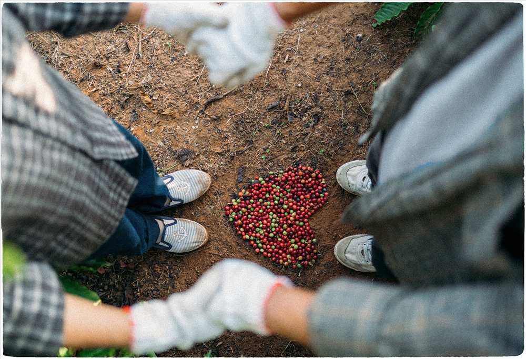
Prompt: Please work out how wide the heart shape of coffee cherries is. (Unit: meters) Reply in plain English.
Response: Best guess: 0.36 meters.

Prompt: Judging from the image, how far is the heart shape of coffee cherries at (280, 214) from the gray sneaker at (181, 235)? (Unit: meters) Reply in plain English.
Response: Best guess: 0.37 meters.

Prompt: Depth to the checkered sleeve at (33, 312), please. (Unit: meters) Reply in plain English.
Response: Around 0.77 meters.

